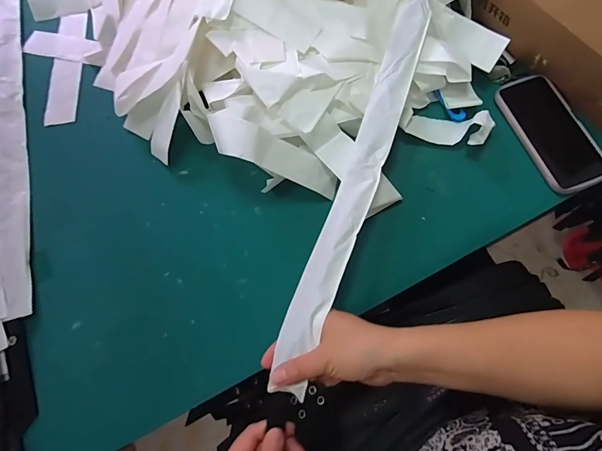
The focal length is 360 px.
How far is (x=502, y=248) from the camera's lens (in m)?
1.149

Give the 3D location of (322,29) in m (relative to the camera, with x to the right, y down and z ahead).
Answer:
(0.030, -0.259, 0.457)

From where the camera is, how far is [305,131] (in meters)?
0.434

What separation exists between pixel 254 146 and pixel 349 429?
0.346m

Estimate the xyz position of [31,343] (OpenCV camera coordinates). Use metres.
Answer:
(-0.308, 0.134, 0.466)

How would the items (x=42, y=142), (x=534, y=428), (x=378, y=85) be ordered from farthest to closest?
(x=42, y=142) → (x=378, y=85) → (x=534, y=428)

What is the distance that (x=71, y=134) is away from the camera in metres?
0.558

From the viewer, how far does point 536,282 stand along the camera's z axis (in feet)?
1.702

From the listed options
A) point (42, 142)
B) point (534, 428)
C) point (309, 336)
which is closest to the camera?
point (534, 428)

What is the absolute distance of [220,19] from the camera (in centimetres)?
45.2

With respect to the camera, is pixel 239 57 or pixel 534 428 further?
pixel 239 57

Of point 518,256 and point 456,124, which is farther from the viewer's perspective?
point 518,256

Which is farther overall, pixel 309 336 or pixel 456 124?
pixel 456 124

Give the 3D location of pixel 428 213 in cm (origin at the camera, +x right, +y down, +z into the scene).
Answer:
(16.4, -1.6, 44.4)

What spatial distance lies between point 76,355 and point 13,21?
22.59 inches

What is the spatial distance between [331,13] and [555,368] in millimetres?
469

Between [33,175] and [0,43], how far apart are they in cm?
26.9

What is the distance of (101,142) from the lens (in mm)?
549

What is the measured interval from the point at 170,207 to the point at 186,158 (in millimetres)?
68

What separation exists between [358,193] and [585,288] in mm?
1058

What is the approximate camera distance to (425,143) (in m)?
0.461

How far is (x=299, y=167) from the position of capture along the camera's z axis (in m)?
0.442

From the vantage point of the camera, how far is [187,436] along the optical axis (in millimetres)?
1110
